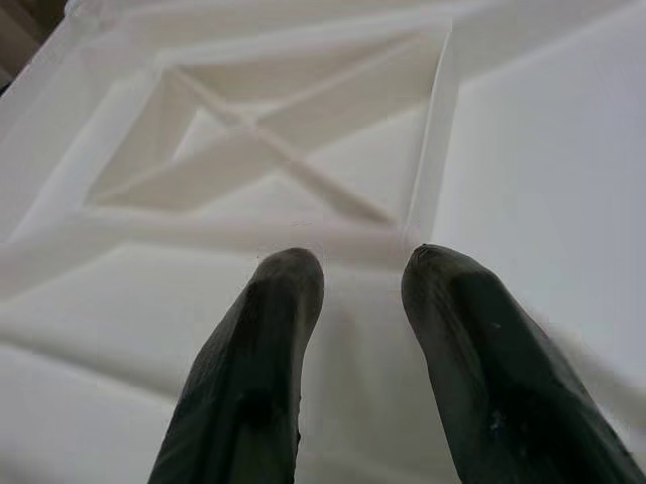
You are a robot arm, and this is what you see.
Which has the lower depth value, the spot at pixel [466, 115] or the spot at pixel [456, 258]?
spot at pixel [456, 258]
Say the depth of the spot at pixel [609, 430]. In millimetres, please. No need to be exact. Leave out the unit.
59
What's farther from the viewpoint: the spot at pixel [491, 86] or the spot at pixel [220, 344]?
spot at pixel [491, 86]
